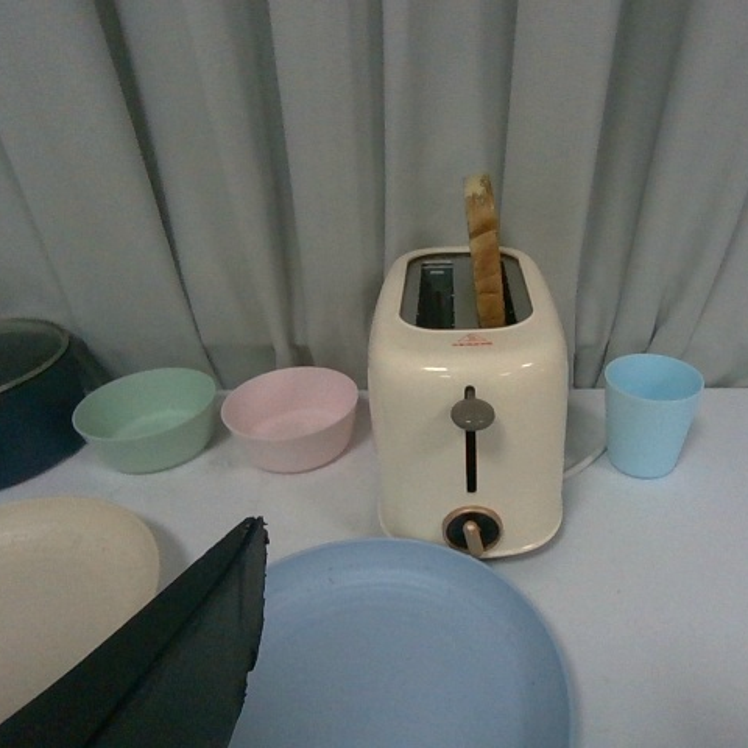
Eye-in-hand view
(1) With zero at the image's left edge, would a horizontal ruler reading at the cream toaster @ (469, 398) exceed one at the blue cup @ (656, 424)?
Solution: No.
(2) Suppose the image is cut down the middle and the two halves trade places. Would the blue cup @ (656, 424) then sit in the right-hand half?
Solution: No.
(3) If you stood beside the camera facing the same way as the lens, which side is the cream plate @ (47, 575) on, left or right?
Solution: Left.
(4) Ignoring the half of the frame that the part of the cream plate @ (47, 575) is missing from, which half remains to look at, right or left?
Solution: Left.
